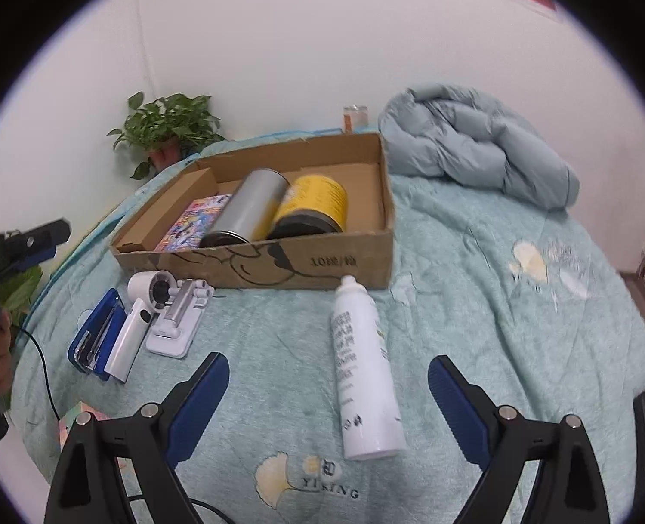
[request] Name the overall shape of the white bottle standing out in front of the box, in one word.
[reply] Cylindrical
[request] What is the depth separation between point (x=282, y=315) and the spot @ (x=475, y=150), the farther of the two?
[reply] 12.8 cm
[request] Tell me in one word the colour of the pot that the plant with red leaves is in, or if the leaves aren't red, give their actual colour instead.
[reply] Green
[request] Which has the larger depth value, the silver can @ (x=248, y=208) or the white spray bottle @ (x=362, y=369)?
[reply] the silver can
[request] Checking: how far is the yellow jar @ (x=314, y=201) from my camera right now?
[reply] 27.8 cm
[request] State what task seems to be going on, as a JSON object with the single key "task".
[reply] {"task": "packing items into a cardboard box"}
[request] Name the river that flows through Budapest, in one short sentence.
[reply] The Danube flows through Budapest.
